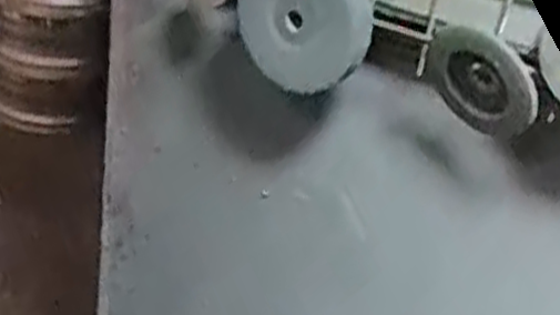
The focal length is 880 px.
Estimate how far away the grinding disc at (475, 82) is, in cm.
68.0
